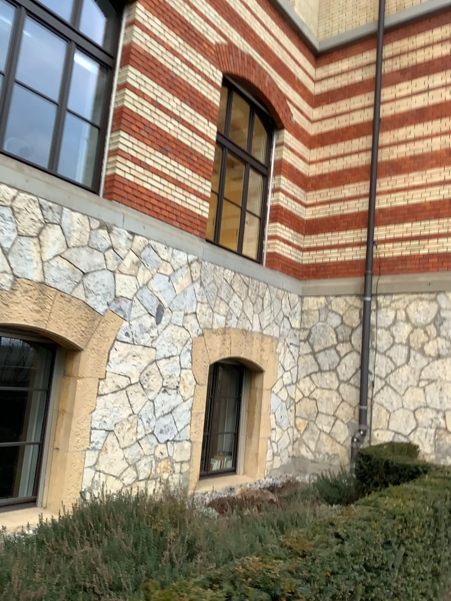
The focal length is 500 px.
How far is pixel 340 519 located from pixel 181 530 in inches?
46.3

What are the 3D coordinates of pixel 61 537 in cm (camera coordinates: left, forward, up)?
(100, 306, -150)

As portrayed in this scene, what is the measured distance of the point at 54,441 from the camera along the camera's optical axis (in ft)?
15.8

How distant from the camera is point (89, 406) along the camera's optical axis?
191 inches

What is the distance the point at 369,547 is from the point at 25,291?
335cm

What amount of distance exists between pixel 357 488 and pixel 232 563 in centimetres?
329

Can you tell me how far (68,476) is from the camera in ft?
15.5

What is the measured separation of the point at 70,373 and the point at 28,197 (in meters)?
1.73

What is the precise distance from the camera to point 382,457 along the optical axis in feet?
15.6

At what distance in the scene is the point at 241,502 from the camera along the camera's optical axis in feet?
14.6

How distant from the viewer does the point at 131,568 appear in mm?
2660

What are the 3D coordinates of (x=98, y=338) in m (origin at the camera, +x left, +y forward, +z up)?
(1.24, 4.90, -0.43)

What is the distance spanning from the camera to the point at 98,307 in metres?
4.97

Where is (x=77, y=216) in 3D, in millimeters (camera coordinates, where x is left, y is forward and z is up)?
(1417, 4789, 752)

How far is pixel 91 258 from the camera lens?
16.1 ft

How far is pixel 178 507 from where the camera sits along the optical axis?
345cm
